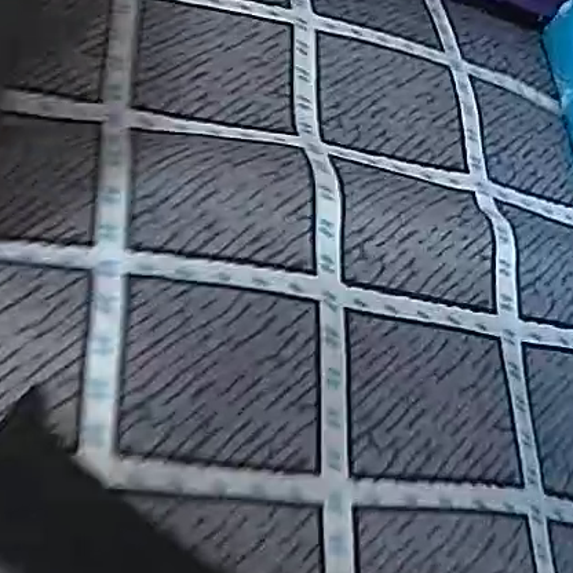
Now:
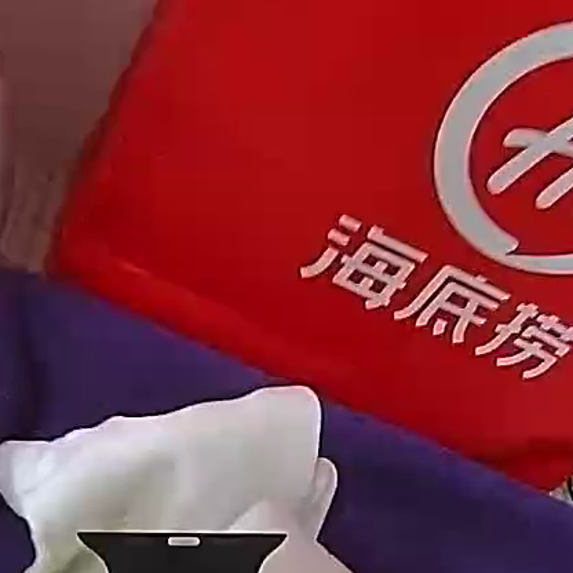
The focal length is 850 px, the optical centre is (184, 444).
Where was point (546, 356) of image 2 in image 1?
out of view
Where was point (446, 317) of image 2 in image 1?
out of view
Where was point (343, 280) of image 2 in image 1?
out of view
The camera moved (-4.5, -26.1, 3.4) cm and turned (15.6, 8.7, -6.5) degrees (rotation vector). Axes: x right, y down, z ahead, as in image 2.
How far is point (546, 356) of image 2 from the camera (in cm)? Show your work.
In image 1: out of view, so can't triangulate
Depth by eye ≈ 26.5 cm
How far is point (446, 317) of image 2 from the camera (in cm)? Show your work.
In image 1: out of view, so can't triangulate
Depth by eye ≈ 25.6 cm
